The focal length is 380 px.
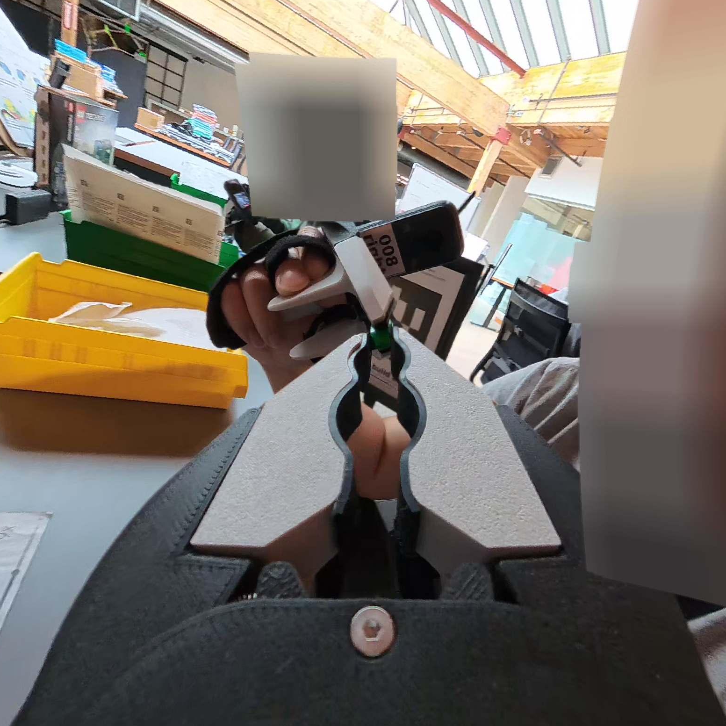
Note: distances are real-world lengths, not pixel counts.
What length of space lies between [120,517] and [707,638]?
478 mm

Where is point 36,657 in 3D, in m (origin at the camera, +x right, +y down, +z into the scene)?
(-0.222, 0.202, 0.269)

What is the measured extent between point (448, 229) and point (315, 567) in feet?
0.837

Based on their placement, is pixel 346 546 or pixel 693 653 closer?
pixel 693 653

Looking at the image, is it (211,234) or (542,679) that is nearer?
(542,679)

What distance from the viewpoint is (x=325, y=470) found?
0.258 ft

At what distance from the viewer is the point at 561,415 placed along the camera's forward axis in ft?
1.147

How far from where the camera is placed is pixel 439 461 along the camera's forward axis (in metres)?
0.079

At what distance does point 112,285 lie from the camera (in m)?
0.619

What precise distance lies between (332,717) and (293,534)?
2.7 centimetres

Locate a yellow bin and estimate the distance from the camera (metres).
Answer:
(8, 338), 0.434 metres

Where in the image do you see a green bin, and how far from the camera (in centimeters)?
[129,255], 75.5 centimeters

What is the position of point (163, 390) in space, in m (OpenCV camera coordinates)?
(-0.268, 0.037, 0.528)

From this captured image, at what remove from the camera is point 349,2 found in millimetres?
4992

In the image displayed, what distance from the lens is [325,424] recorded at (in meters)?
0.091

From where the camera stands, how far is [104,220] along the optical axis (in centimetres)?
73.0

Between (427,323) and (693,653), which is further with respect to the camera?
(427,323)

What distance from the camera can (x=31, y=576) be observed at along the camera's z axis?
311 millimetres

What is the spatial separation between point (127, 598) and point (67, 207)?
4.237 ft
